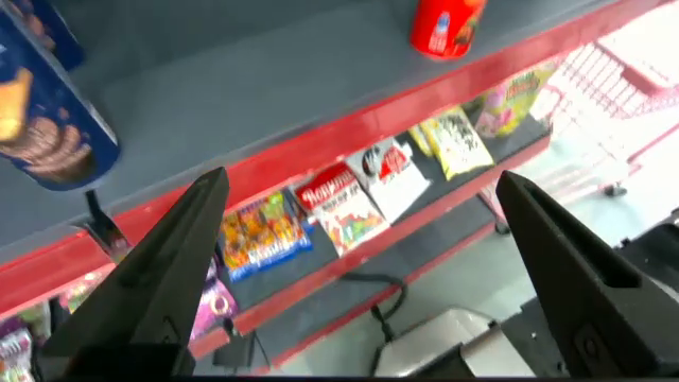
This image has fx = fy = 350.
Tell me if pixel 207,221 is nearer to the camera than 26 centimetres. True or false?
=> True
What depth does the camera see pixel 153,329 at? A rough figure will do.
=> It's 7 centimetres away.
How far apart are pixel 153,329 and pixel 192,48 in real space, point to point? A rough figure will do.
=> It's about 36 centimetres.
